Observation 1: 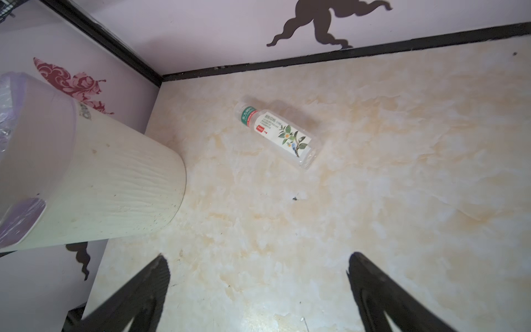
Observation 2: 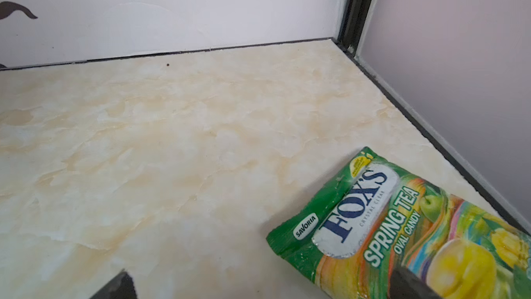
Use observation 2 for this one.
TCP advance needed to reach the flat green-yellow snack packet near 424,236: 68 mm
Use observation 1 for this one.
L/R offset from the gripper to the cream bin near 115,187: Left: 246 mm
